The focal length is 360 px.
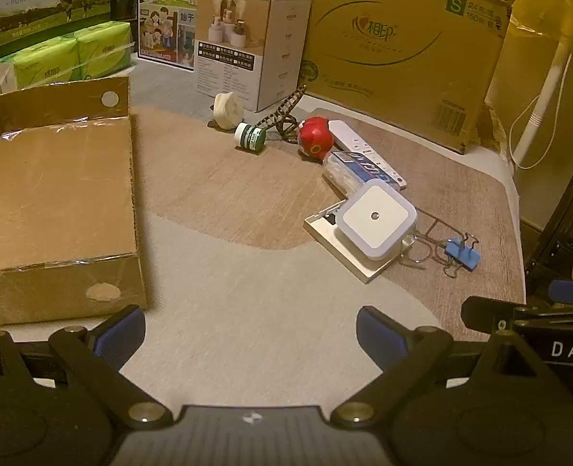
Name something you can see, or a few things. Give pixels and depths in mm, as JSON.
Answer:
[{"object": "empty shallow cardboard tray", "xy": [22, 288], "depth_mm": 193}, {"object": "large cardboard box", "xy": [390, 24], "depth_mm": 474}, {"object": "green-and-white jar", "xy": [250, 137], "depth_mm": 427}, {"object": "red apple-like toy", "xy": [314, 137], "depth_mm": 428}, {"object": "white square night light", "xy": [376, 218], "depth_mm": 329}, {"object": "flat white plate", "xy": [328, 240], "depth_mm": 349}]

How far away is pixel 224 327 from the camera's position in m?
0.263

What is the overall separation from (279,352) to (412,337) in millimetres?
174

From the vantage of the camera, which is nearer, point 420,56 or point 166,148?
point 166,148

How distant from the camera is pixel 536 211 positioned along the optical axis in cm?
97.9

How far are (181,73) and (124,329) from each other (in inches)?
24.17

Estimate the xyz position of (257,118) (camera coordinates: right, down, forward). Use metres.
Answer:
(-0.042, -0.172, 0.516)

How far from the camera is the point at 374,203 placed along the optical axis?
1.097 feet

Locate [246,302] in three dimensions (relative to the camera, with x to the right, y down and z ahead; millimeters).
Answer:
(-32, 56, 283)

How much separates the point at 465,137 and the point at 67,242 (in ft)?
1.932

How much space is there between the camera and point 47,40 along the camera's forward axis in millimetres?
453

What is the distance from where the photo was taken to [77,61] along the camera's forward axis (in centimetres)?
48.4

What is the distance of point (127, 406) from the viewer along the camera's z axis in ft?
0.193

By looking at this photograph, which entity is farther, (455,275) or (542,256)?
(542,256)

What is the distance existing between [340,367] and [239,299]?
0.098 metres

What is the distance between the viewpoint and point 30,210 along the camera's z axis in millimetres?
300

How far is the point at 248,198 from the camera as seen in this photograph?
1.239 ft

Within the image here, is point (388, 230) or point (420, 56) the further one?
point (420, 56)
